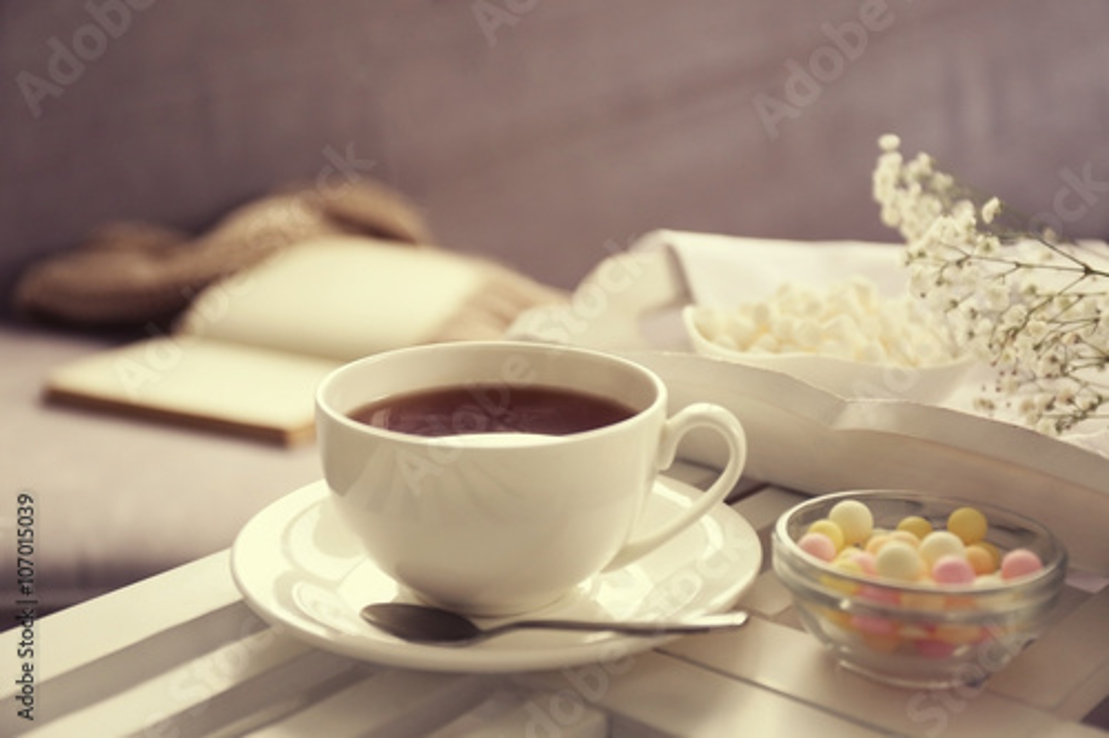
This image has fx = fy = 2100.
> How far apart are the white saucer at (347, 581) and the white bowl at (841, 371) in real space, point to point?
about 194 millimetres
> The white bowl at (841, 371) closer than the metal teaspoon at (469, 634)?
no
> What is the Euclidean distance between the white teacup at (509, 479) and the metal teaspoon at (469, 634)?
about 45 millimetres
